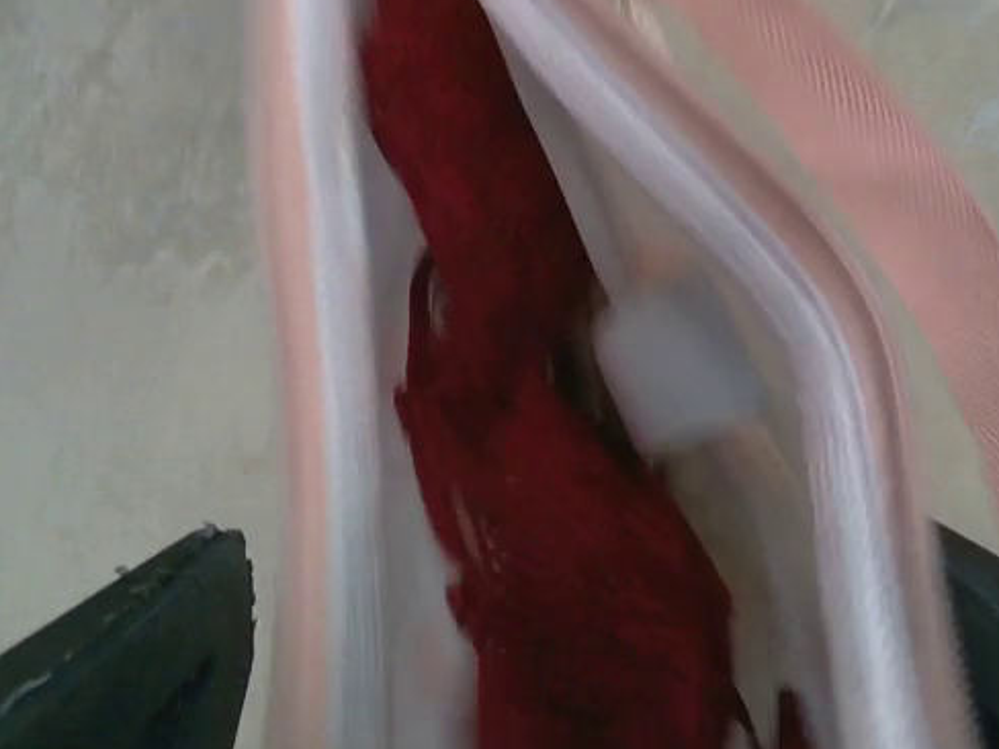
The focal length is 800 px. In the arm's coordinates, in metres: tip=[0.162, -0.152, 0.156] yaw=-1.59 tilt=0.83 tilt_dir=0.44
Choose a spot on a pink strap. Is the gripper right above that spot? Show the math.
Pink strap: at (963, 258)
Where the gripper would land: (788, 531)
Error right in the image ≈ 0.054 m
Error up in the image ≈ 0.071 m
Image right, in the arm's axes = (cos(yaw), sin(yaw)) = (cos(-1.59), sin(-1.59)) = (-0.019, -1.000)
Image up, in the arm's axes = (-sin(yaw), cos(yaw)) = (1.000, -0.019)
Move = error right · image right + error up · image up = 0.054 · (-0.019, -1.000) + 0.071 · (1.000, -0.019) = (0.070, -0.055) m
New position = tip + move = (0.162, -0.152) + (0.070, -0.055) = (0.232, -0.207) m
Distance to move = √(0.070² + (-0.055)²) = 0.089 m
Lined up (within 0.02 m)? 0.089 ≥ 0.02, so no
